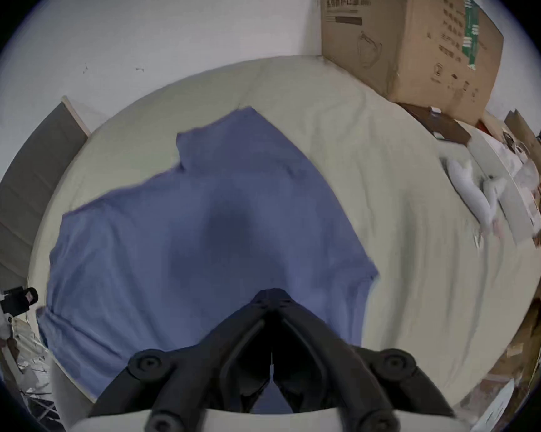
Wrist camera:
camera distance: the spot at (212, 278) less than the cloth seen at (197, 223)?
yes
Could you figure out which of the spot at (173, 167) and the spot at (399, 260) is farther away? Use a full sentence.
Between the spot at (173, 167) and the spot at (399, 260), the one lying at greater depth is the spot at (173, 167).
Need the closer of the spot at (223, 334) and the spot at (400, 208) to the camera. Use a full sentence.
Of the two, the spot at (223, 334) and the spot at (400, 208), the one nearest the camera is the spot at (223, 334).
